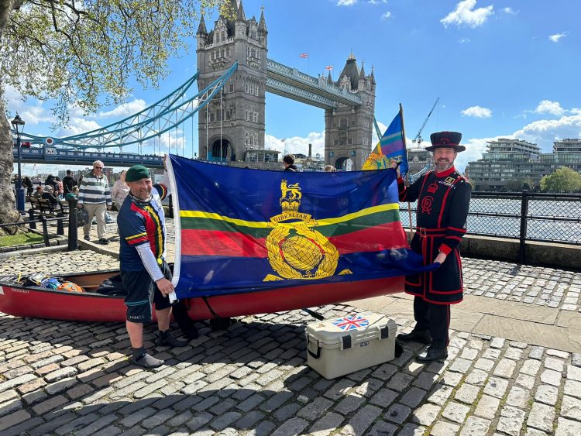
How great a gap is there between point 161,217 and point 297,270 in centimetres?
144

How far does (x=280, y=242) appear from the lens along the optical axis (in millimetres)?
3967

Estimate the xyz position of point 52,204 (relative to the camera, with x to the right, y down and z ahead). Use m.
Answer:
(-8.02, -0.44, 13.17)

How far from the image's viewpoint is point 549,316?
15.9ft

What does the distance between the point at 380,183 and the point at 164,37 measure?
13.1 meters

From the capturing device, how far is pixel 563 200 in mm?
7461

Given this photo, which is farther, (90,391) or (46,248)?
(46,248)

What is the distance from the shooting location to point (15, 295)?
4.69 metres

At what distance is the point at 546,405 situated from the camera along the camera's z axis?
2.98 meters

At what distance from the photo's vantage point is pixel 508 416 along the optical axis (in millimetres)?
2852

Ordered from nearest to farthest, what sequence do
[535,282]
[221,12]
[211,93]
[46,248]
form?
[535,282] → [46,248] → [221,12] → [211,93]

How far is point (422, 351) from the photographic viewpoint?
395cm

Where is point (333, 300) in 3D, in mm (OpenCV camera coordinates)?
(474, 905, 4309)

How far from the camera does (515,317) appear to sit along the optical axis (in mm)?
4828

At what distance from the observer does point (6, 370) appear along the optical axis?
3.63m

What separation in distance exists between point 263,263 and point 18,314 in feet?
11.0

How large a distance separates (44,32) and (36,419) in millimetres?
16210

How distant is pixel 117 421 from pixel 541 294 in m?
5.77

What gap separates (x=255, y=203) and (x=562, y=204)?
6.57 m

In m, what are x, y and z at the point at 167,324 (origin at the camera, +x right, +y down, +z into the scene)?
(-1.30, 1.12, 4.13)

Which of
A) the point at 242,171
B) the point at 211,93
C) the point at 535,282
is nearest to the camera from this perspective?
the point at 242,171

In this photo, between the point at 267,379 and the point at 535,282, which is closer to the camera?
the point at 267,379

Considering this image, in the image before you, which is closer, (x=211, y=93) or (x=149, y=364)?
(x=149, y=364)
